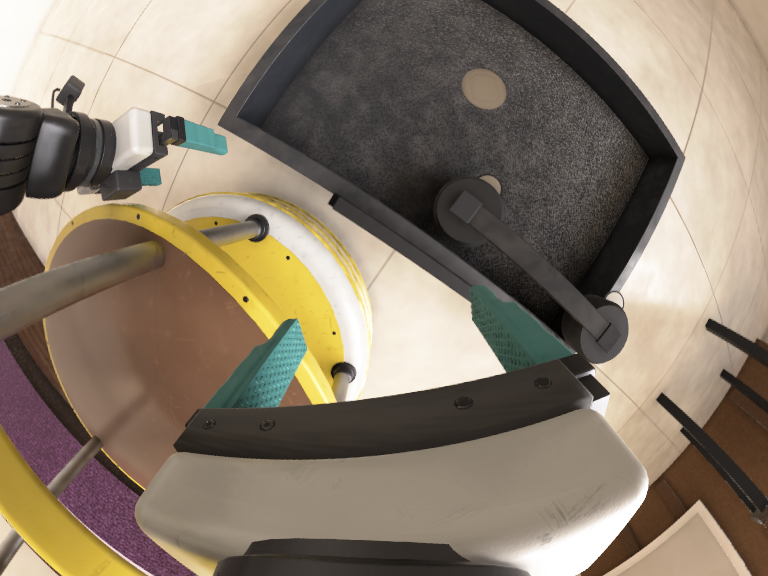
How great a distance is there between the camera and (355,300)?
505 mm

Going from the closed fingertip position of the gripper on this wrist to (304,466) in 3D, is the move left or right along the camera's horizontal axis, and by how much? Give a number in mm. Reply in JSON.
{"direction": "left", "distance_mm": 17}

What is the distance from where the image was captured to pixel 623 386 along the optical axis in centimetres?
77.8

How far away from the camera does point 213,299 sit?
9.03 inches

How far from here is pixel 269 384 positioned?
128 millimetres

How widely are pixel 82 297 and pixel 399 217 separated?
1.292 ft

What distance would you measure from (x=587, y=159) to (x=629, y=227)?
6.70 inches

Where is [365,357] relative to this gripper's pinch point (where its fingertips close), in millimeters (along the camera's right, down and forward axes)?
(-35, 108, 349)

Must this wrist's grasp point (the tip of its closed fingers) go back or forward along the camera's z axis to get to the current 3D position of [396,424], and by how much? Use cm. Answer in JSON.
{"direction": "back", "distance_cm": 12.3}

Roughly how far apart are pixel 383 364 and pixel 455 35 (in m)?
0.779

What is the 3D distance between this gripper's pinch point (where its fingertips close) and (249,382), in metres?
0.095

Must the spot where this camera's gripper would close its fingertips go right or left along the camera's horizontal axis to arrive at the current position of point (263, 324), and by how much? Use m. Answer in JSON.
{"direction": "left", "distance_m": 0.104}

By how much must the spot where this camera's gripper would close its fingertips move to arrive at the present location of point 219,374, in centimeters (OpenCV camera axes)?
(-16.4, 6.6, 6.7)

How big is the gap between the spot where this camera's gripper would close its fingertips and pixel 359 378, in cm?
38.6

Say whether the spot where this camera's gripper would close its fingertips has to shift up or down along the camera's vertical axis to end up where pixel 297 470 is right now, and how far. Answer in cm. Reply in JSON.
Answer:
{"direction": "down", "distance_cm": 1.7}

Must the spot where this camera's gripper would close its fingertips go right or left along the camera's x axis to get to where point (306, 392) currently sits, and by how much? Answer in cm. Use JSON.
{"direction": "left", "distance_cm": 7.3}

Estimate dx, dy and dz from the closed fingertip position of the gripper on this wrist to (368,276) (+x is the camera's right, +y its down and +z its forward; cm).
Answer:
(-3.6, -4.7, 49.3)

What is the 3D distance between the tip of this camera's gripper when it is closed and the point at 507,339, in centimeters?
8.6

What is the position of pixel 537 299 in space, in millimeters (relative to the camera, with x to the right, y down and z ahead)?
(323, 24, 560)

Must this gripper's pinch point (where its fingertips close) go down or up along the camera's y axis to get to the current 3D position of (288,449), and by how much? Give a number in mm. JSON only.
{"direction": "down", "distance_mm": 17}
